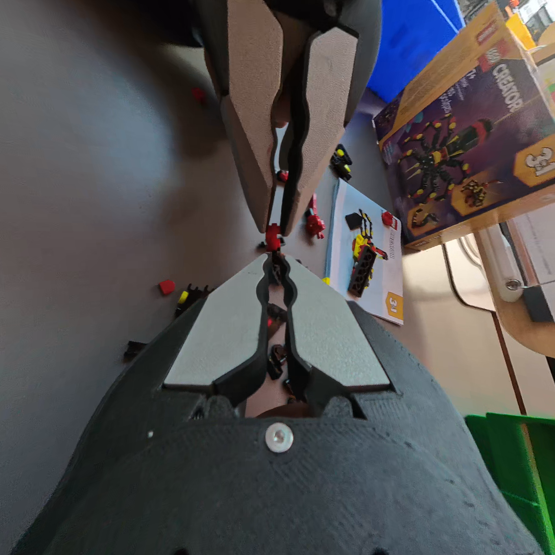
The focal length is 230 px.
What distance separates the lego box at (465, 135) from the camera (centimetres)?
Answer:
23.3 cm
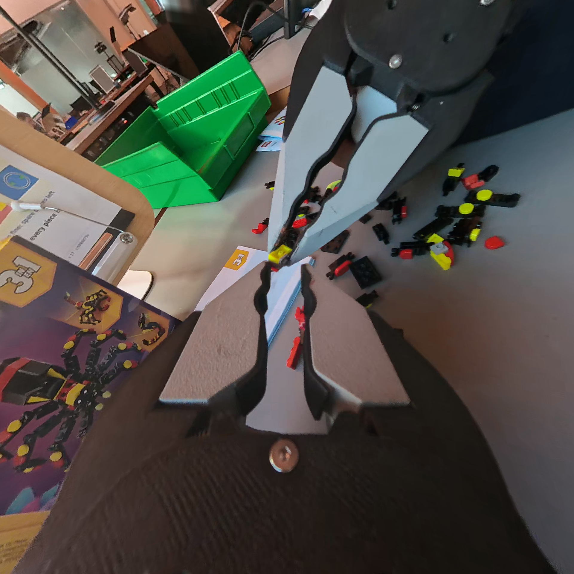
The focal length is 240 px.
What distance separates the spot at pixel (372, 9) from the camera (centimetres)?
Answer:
11.3 cm
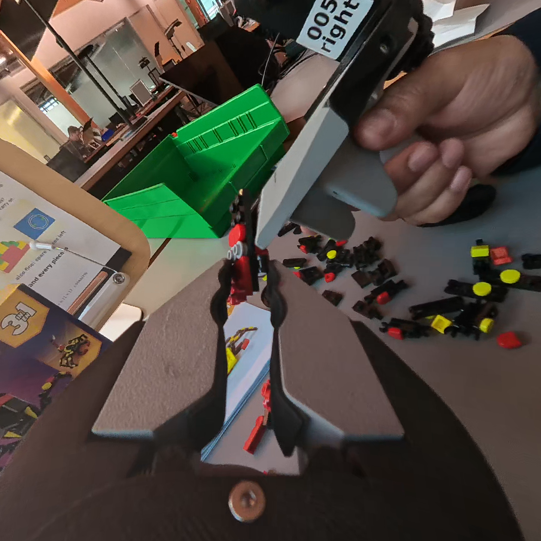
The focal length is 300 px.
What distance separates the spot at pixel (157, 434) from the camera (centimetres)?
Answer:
6.0 cm
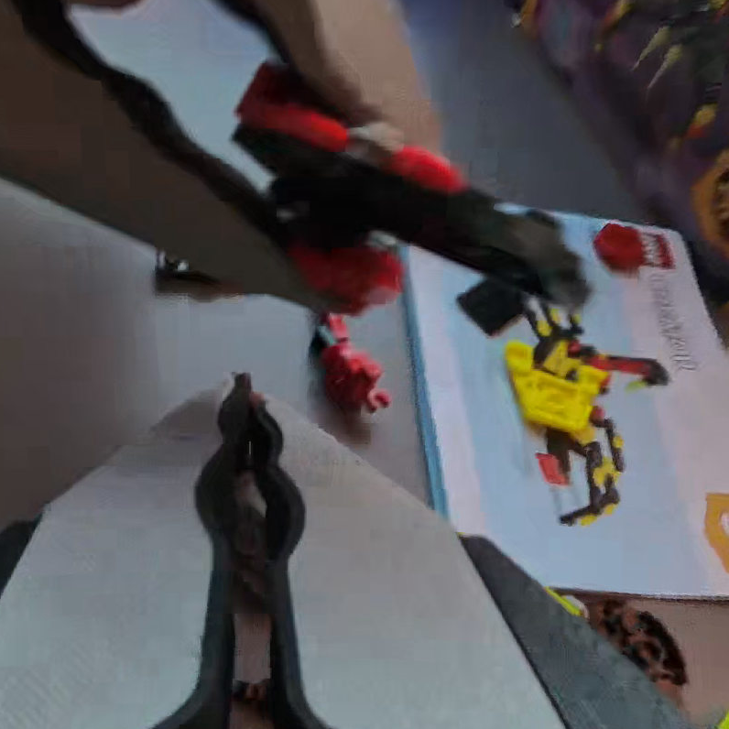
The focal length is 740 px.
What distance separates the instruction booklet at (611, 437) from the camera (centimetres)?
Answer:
22.9 cm
